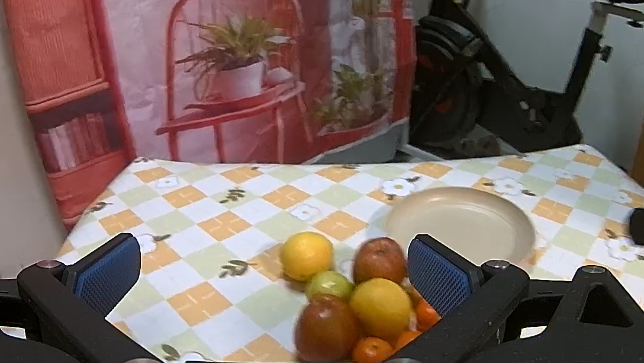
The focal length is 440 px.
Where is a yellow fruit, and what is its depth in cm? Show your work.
Position in the image: (305, 251)
Edges: (281, 266), (330, 242)
Size in the image = √((330 - 281)² + (266 - 242)²) = 55 px
Physical size ≈ 6.1 cm
Distance from the camera = focal length × physical size / size in the image = 440 × 6.1 / 55 = 48.8 cm
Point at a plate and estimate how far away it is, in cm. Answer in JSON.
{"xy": [480, 225], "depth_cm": 53.7}
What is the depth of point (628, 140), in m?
1.224
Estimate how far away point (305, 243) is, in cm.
47.7
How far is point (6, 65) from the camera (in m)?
1.011
